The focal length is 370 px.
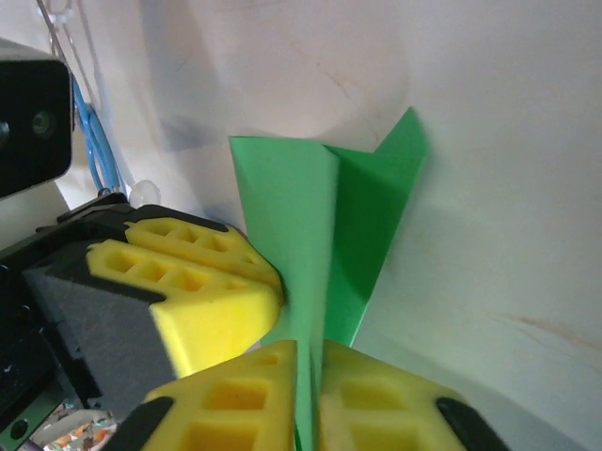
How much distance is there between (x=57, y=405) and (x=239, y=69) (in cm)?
13.6

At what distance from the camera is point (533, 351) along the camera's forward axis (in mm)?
64

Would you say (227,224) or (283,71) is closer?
(283,71)

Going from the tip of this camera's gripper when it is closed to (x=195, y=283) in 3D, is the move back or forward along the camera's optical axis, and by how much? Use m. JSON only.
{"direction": "forward", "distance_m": 0.027}

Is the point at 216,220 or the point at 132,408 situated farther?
the point at 216,220

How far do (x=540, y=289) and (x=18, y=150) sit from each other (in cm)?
14.6

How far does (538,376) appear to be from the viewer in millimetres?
64

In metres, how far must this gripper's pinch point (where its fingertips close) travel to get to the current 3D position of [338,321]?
0.019

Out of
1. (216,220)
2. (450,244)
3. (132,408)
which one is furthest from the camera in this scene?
(216,220)

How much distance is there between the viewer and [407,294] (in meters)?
0.086

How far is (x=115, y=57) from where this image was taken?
0.891 feet

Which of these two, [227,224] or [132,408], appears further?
[227,224]

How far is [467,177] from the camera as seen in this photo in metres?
0.066

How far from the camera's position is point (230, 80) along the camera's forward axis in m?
0.130

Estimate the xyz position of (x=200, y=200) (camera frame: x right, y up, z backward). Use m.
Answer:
(-0.051, 0.013, -0.192)

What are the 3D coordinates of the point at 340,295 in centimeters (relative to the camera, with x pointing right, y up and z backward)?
(1.2, -2.0, -10.4)

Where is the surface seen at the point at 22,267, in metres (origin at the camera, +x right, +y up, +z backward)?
(-0.089, -0.013, -0.117)

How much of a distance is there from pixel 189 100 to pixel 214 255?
0.078 metres

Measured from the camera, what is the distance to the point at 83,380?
0.131 metres

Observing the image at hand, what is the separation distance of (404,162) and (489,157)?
0.056 feet

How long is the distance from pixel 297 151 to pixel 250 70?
3.6cm

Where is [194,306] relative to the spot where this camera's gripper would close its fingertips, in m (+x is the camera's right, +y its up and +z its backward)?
(-0.032, 0.010, -0.013)

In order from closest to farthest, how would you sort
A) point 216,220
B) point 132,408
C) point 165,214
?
point 132,408 → point 165,214 → point 216,220

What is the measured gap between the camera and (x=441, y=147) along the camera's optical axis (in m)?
0.068

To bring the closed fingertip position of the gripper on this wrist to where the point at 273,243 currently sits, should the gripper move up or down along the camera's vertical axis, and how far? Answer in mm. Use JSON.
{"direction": "up", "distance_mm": 27}

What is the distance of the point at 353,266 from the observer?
96mm

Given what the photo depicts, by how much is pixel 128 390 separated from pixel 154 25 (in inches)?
6.48
